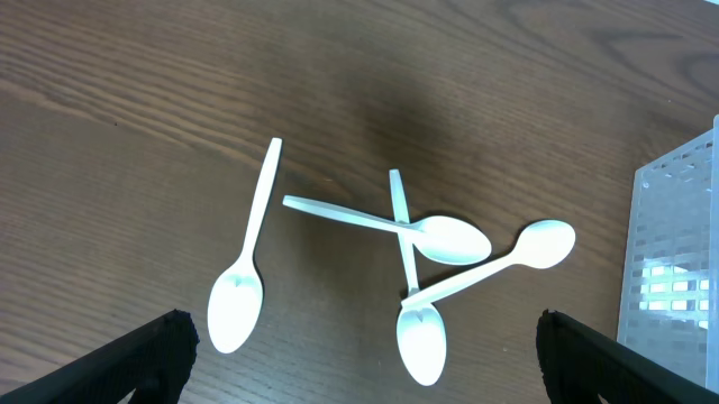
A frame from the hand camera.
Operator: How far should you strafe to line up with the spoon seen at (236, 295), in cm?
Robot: From here, 9.1 centimeters left.
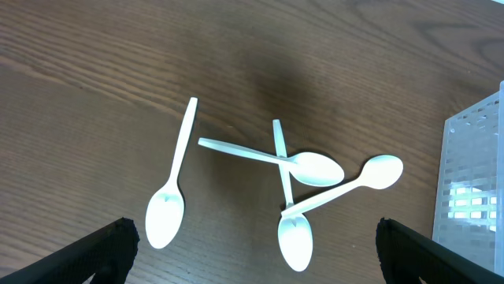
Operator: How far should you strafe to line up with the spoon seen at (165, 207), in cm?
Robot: From here, 9.1 centimeters left.
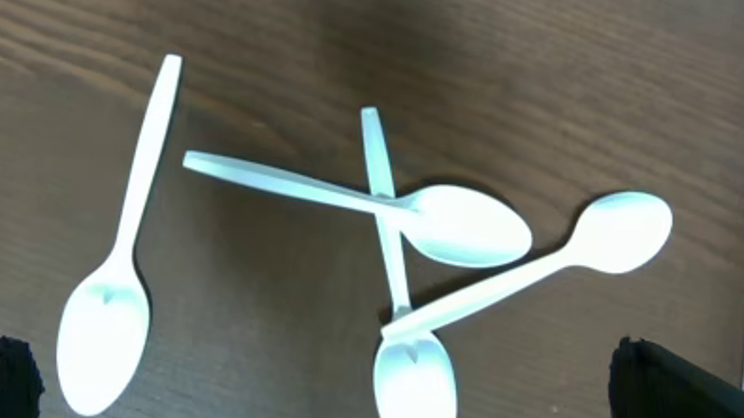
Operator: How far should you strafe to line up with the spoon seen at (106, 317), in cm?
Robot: From here, 9.1 centimeters left.
